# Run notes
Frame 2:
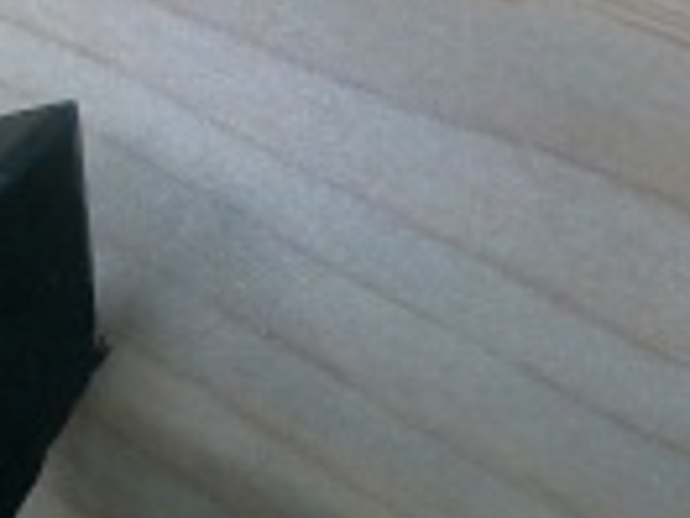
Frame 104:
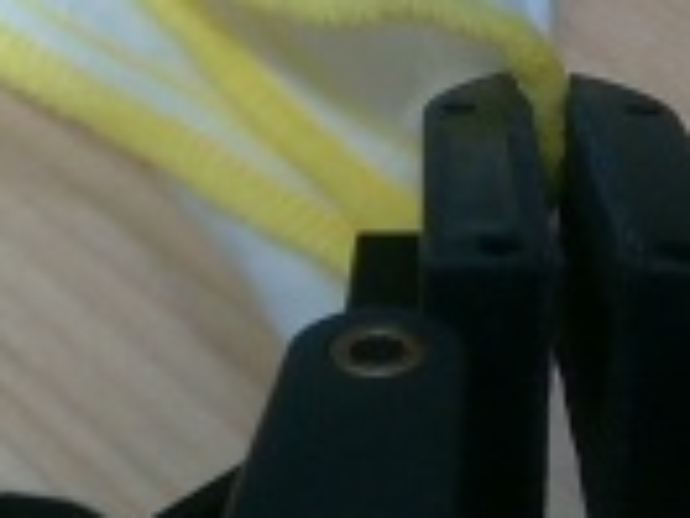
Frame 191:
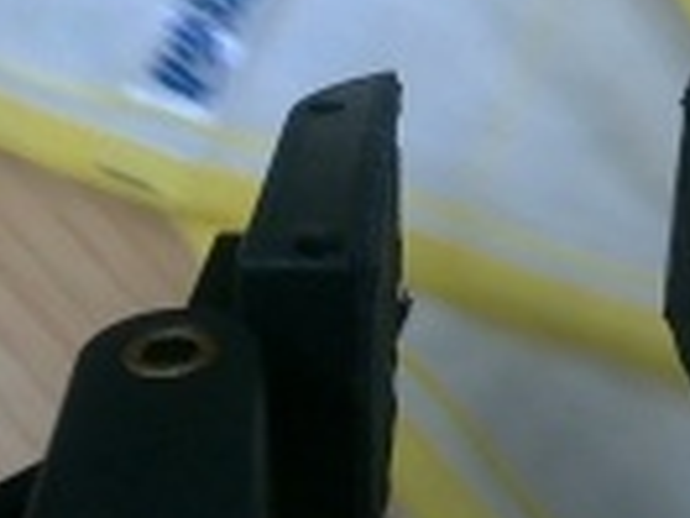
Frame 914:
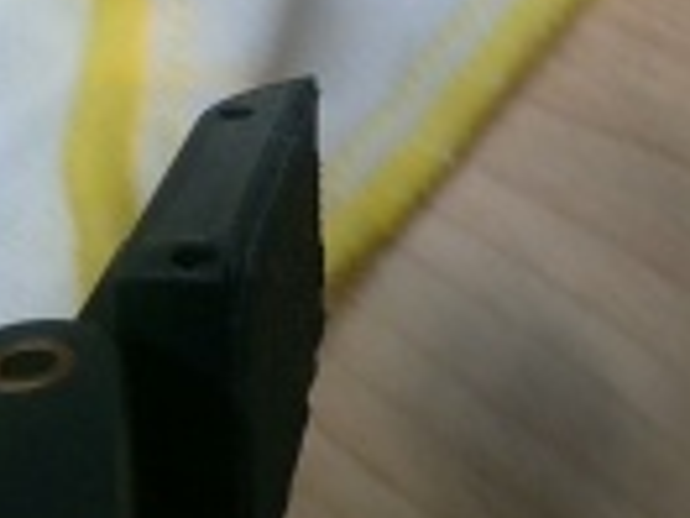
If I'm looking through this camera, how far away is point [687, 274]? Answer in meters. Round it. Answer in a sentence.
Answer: Seen from the camera, point [687, 274] lies at a depth of 0.13 m.
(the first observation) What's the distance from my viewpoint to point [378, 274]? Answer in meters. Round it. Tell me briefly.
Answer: Point [378, 274] has a depth from the camera of 0.11 m.
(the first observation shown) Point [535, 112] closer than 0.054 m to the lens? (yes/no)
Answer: No
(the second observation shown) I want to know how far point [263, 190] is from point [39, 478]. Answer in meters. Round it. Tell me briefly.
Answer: The distance of point [263, 190] from point [39, 478] is about 0.05 m.
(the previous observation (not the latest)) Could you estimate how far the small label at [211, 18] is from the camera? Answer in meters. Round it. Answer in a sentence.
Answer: Relative to the camera, the small label at [211, 18] sits at a depth of 0.18 m.
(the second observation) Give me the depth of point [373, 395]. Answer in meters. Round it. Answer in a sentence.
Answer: The distance between the camera and point [373, 395] comes out to 0.07 m.
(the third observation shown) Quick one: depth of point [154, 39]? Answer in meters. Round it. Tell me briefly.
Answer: Point [154, 39] appears at a camera distance of 0.18 m.
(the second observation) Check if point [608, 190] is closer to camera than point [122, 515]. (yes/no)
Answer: Yes
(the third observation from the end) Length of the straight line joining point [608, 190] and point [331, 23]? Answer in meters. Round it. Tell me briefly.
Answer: distance from point [608, 190] to point [331, 23] is roughly 0.06 m
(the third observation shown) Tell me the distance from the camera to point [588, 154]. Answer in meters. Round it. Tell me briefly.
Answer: Looking through the camera, point [588, 154] is about 0.17 m away.
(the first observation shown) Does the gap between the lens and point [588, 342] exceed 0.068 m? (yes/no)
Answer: Yes
